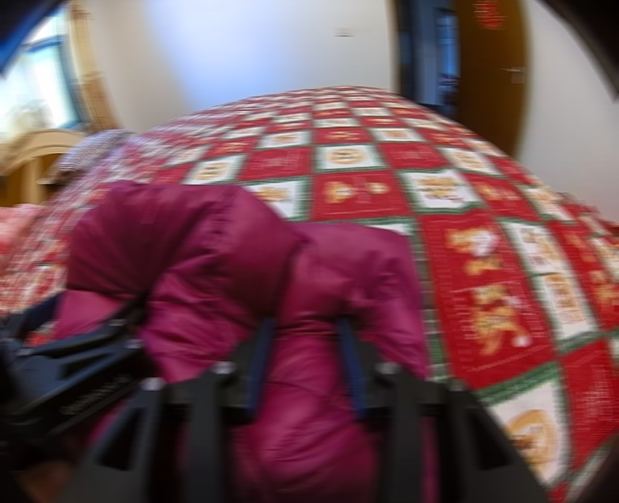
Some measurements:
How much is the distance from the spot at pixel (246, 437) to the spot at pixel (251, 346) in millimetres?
approximately 36 mm
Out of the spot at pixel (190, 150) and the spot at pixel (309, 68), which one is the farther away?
the spot at pixel (309, 68)
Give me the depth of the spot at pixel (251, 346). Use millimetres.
approximately 87 mm
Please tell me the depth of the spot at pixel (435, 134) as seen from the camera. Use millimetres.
approximately 336 mm
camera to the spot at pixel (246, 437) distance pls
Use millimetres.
approximately 63 mm
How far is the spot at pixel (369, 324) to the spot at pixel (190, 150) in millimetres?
approximately 479 mm
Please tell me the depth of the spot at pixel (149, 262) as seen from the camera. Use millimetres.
approximately 117 mm
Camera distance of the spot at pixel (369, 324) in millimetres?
approximately 115 mm
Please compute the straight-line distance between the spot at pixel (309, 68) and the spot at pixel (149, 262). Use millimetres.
approximately 2121 mm
